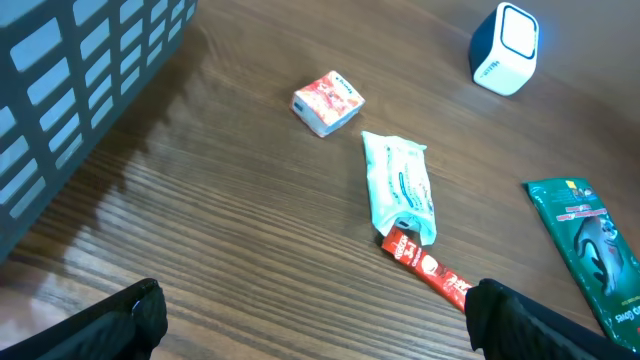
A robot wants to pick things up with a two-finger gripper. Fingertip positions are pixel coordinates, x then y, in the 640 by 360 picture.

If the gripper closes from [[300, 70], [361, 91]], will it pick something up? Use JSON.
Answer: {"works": false, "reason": "slips"}

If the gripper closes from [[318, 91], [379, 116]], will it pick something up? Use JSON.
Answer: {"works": false, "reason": "finger_hits_object"}

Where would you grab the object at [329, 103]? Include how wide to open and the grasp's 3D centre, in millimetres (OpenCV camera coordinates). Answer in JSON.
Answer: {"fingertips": [[310, 79], [341, 139]], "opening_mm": 89, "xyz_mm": [6, -84, 378]}

